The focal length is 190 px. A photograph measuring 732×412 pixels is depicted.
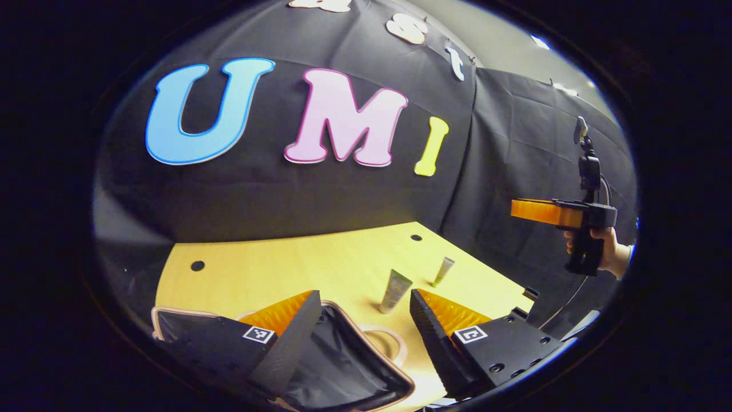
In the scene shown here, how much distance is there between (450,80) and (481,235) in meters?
0.921

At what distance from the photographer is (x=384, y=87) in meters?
0.462

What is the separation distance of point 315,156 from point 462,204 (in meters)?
0.829

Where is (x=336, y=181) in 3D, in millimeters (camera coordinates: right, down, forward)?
(-105, -102, 566)

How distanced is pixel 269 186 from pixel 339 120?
28.9cm

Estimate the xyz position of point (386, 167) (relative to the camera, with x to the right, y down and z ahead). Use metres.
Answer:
(0.058, -0.168, 0.630)

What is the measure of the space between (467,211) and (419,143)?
1.783 ft

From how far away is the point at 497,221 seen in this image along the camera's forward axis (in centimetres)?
81.7

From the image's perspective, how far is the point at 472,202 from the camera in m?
0.905

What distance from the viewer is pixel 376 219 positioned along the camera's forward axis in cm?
73.7

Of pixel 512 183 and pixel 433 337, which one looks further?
pixel 512 183

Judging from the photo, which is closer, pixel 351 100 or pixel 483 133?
pixel 351 100

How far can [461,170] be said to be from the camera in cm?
91.1

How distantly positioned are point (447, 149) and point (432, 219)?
1.384 ft

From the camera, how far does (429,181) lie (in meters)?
0.780

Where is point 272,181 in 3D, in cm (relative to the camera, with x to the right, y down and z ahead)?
(-27.5, -9.0, 46.7)

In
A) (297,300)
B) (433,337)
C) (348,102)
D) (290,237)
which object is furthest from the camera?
(290,237)

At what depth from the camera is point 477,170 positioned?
846 mm

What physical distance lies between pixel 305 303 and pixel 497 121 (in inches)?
43.31

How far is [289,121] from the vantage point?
15.22 inches

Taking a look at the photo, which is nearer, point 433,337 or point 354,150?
point 433,337

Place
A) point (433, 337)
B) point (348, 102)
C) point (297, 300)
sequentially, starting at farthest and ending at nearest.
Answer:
1. point (348, 102)
2. point (297, 300)
3. point (433, 337)

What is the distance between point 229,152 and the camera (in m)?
0.350
